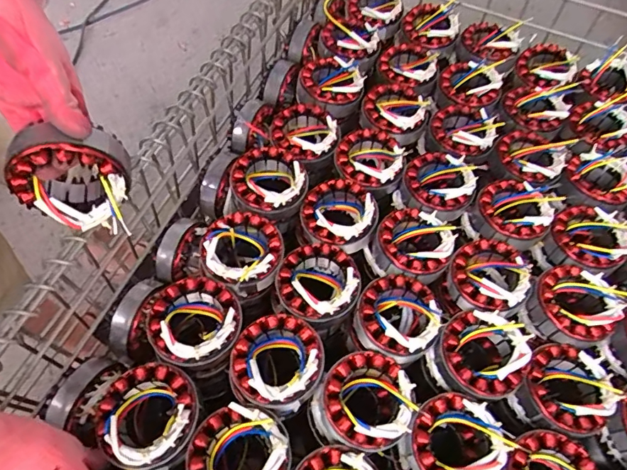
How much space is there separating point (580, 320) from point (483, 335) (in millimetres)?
97

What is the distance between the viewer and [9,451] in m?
0.329

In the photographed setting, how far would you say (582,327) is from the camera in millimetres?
446

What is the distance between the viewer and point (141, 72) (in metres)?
1.197

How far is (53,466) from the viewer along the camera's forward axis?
1.130 ft

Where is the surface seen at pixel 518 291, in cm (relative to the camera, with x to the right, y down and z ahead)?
(20.8, 5.7, 45.4)

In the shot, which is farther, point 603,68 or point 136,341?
point 603,68

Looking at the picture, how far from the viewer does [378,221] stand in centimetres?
51.3

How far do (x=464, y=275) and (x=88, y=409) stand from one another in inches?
15.52

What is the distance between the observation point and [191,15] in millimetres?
1305

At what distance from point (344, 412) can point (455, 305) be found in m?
0.175

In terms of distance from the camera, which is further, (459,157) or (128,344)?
(459,157)

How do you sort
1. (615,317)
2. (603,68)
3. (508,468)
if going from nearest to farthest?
(508,468)
(615,317)
(603,68)

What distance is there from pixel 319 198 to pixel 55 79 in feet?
0.921

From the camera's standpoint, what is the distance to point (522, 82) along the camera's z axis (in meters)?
0.632

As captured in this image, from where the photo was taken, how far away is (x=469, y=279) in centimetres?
47.9

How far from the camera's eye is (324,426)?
437mm

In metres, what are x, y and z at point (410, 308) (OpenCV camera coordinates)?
(0.106, 0.080, 0.491)

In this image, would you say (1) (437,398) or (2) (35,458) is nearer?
(2) (35,458)

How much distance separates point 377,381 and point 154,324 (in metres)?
0.219

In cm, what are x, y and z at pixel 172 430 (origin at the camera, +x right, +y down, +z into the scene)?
(-11.8, 16.5, 39.1)

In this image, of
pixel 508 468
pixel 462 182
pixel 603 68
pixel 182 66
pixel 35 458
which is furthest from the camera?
pixel 182 66

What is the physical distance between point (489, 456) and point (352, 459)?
0.403 feet
